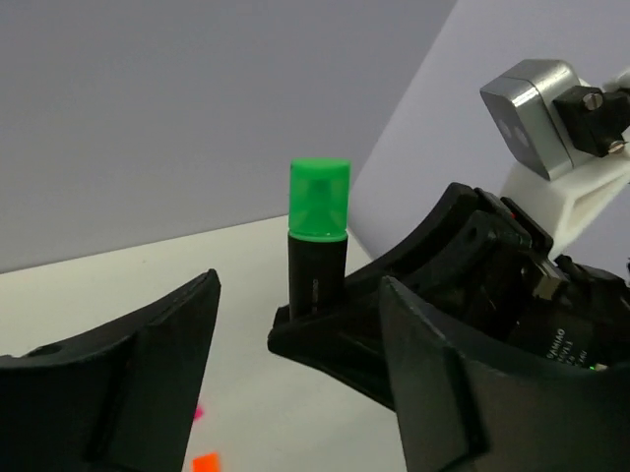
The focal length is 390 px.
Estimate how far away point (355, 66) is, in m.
0.637
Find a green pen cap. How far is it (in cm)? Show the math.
Location: (320, 181)
Opposite edges: (316, 241), (321, 159)
Apparent span = √((321 - 316)² + (241 - 159)²) = 82 px
Real span ≈ 3.6 cm
Distance = focal length · real span / apparent span = 390 · 3.6 / 82 = 17.1 cm
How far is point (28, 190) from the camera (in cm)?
48.8
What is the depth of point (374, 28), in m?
0.595
